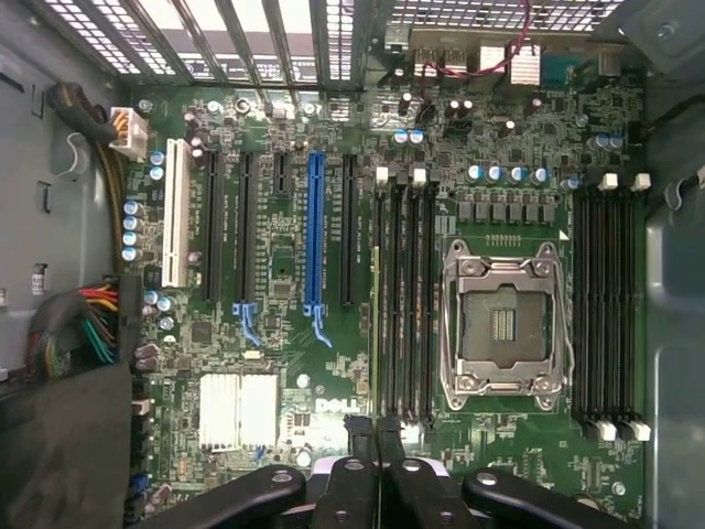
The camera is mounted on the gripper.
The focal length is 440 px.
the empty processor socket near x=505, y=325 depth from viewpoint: 26.3 centimetres
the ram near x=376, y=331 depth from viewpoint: 26.1 centimetres
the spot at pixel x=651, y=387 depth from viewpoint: 26.4 centimetres
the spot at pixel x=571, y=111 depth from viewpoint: 27.1 centimetres
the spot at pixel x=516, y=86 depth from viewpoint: 24.6 centimetres
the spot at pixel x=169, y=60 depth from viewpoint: 23.6 centimetres
